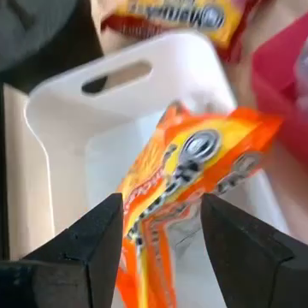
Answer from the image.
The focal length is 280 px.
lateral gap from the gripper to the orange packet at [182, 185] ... 1.1 centimetres right.
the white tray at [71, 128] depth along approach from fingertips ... 12.1 centimetres.
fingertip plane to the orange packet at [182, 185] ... 2.0 centimetres.
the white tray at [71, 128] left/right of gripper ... Left.
